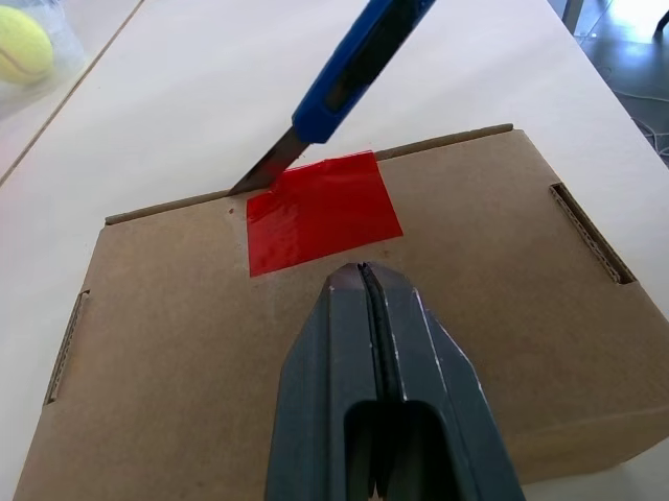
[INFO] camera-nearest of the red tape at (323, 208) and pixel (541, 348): pixel (541, 348)
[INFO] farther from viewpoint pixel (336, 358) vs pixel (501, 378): pixel (501, 378)
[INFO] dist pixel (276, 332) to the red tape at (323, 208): 0.042 m
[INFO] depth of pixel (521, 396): 0.083 m
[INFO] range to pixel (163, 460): 0.087 m
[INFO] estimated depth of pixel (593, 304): 0.093 m
